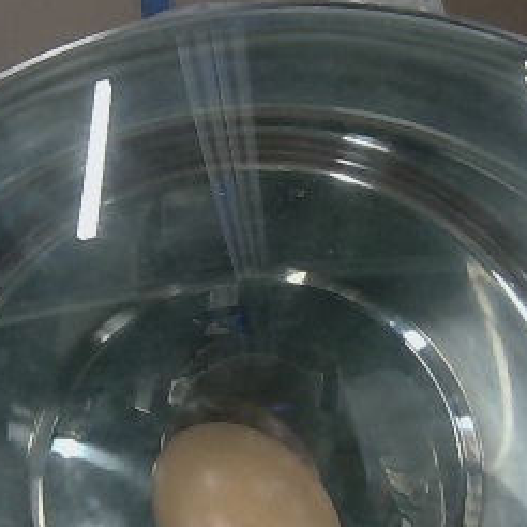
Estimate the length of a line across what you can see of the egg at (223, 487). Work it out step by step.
Real size ~ 4.7 cm
Edges: (154, 507), (309, 464)
Apparent size = sqrt((309 - 154)**2 + (507 - 464)**2) = 161 px
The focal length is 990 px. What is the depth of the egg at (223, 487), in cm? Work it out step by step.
Depth = focal length * real size / apparent size = 990 * 4.7 / 161 = 28.9 cm
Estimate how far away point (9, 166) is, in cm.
21.2
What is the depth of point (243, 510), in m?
0.275
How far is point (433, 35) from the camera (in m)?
0.192
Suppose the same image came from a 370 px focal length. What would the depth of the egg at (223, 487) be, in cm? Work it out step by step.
Depth = focal length * real size / apparent size = 370 * 4.7 / 161 = 10.8 cm
